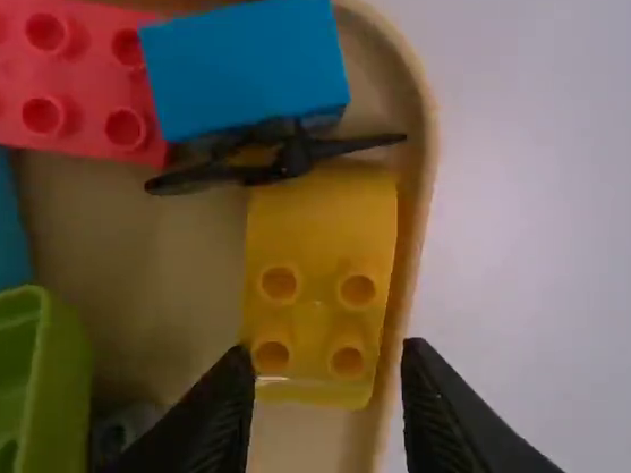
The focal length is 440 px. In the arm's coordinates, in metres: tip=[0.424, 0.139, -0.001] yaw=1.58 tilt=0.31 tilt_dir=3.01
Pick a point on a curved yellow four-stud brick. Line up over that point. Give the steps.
Curved yellow four-stud brick: pixel (321, 270)
Going straight down, the gripper lands at: (330, 365)
Gap right in the image ≈ -0.002 m
Gap up in the image ≈ 0.021 m
Image right, in the arm's axes = (cos(yaw), sin(yaw)) = (cos(1.58), sin(1.58)) = (-0.009, 1.000)
Image up, in the arm's axes = (-sin(yaw), cos(yaw)) = (-1.000, -0.009)
Move = gap right * image right + gap up * image up = -0.002 * (-0.009, 1.000) + 0.021 * (-1.000, -0.009) = (-0.021, -0.002) m
Goal = tip + move = (0.424, 0.139) + (-0.021, -0.002) = (0.403, 0.137) m
Distance to move = sqrt((-0.021)^2 + (-0.002)^2) = 0.021 m
Already lined up (within 0.02 m)? 0.021 >= 0.02, so no
